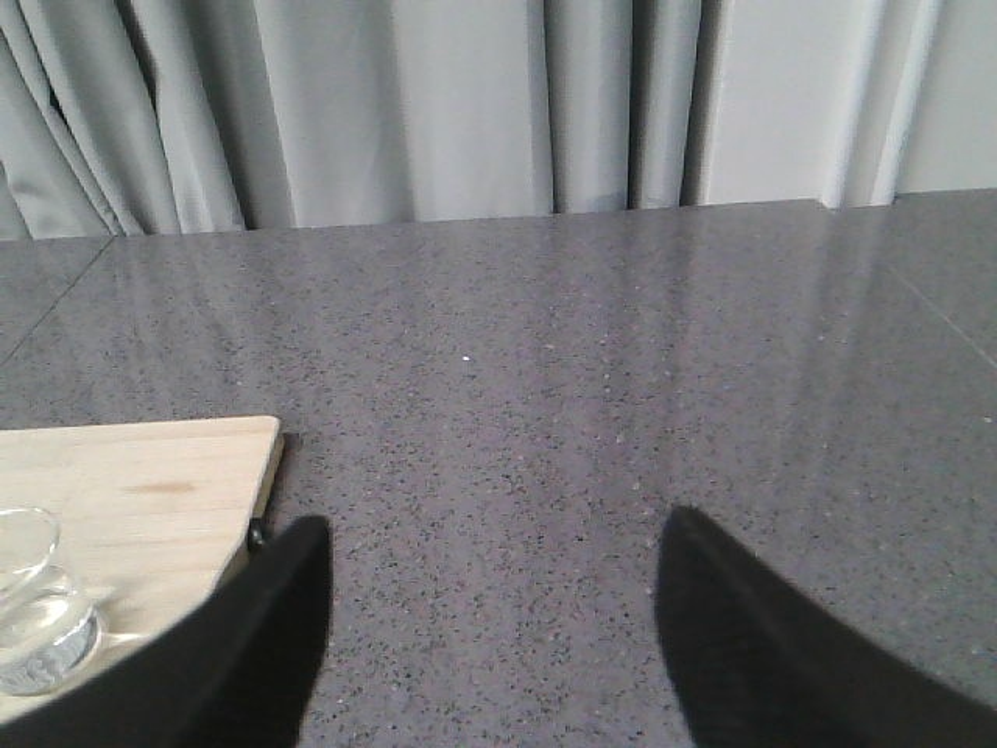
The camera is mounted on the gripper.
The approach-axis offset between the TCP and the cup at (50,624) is 15 cm.
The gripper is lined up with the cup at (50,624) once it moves 18 cm to the left and 13 cm down.
